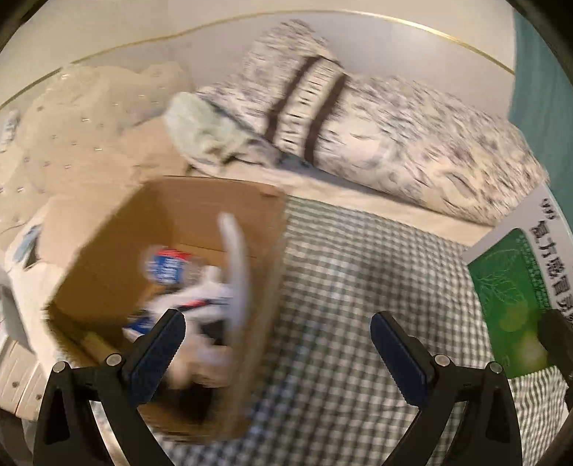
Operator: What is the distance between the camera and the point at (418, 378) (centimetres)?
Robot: The camera is 5.7 centimetres from the point at (418, 378).
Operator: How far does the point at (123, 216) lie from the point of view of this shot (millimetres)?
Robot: 255 millimetres.
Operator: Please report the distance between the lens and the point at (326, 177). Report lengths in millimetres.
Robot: 580 millimetres.
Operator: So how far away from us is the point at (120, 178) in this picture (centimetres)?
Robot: That's 40.4 centimetres.
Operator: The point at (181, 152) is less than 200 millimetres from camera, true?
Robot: No.
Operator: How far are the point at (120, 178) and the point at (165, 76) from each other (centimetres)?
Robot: Roughly 112.9 centimetres in a straight line.
